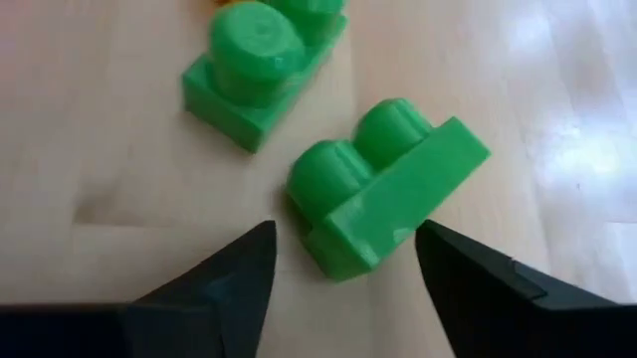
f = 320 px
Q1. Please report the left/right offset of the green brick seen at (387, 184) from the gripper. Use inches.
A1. Best guess: 0.4 in right.

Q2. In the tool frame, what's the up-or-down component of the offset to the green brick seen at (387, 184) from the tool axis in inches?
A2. Looks like 0.9 in up.

